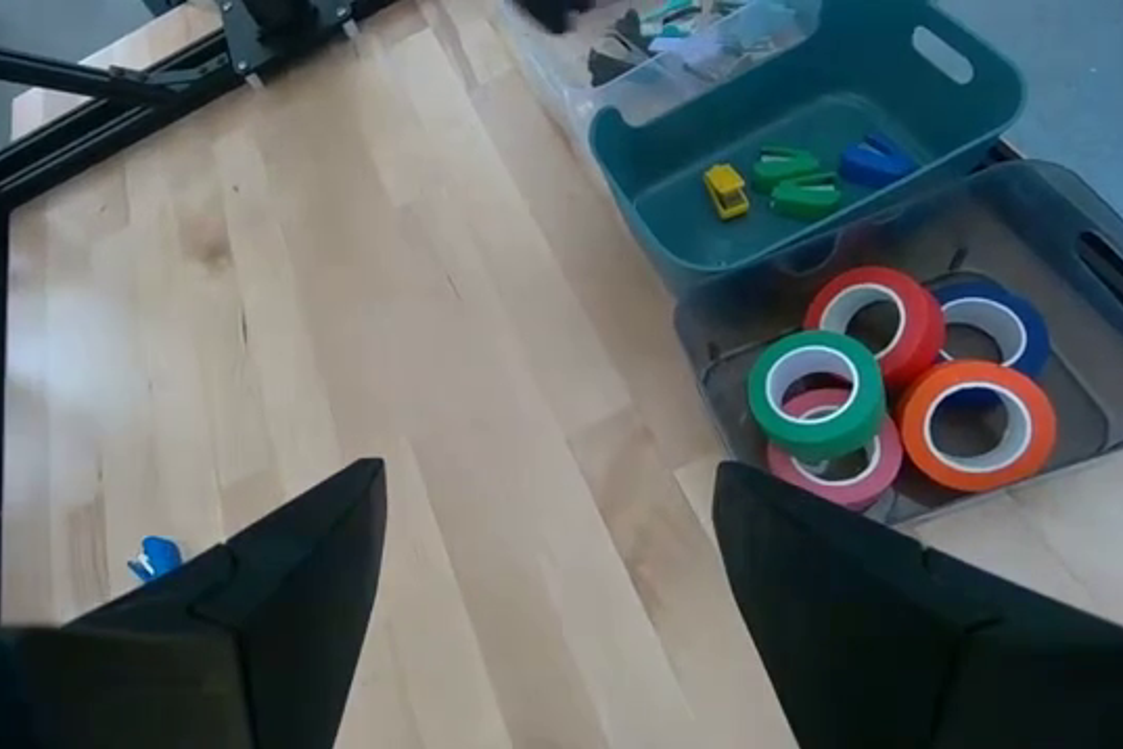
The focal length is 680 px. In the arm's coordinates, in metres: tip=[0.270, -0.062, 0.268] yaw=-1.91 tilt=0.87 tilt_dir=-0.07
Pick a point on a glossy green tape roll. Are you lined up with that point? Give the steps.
Glossy green tape roll: at (822, 438)
Where the gripper would land if lowered straight down: (678, 648)
Gap right in the image ≈ 0.080 m
Gap up in the image ≈ 0.086 m
Image right, in the arm's axes = (cos(yaw), sin(yaw)) = (cos(-1.91), sin(-1.91)) = (-0.333, -0.943)
Image up, in the arm's axes = (-sin(yaw), cos(yaw)) = (0.943, -0.333)
Move = gap right × image right + gap up × image up = 0.080 × (-0.333, -0.943) + 0.086 × (0.943, -0.333) = (0.054, -0.104) m
Target = tip + move = (0.270, -0.062) + (0.054, -0.104) = (0.324, -0.166) m
Distance to move = √(0.054² + (-0.104)²) = 0.117 m
Lined up (within 0.02 m)? 0.117 ≥ 0.02, so no
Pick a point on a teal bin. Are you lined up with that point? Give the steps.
Teal bin: at (894, 72)
Where the gripper would land if lowered straight down: (678, 648)
Gap right in the image ≈ 0.170 m
Gap up in the image ≈ 0.326 m
Image right, in the arm's axes = (cos(yaw), sin(yaw)) = (cos(-1.91), sin(-1.91)) = (-0.333, -0.943)
Image up, in the arm's axes = (-sin(yaw), cos(yaw)) = (0.943, -0.333)
Move = gap right × image right + gap up × image up = 0.170 × (-0.333, -0.943) + 0.326 × (0.943, -0.333) = (0.251, -0.269) m
Target = tip + move = (0.270, -0.062) + (0.251, -0.269) = (0.521, -0.331) m
Distance to move = √(0.251² + (-0.269)²) = 0.368 m
Lined up (within 0.02 m)? 0.368 ≥ 0.02, so no
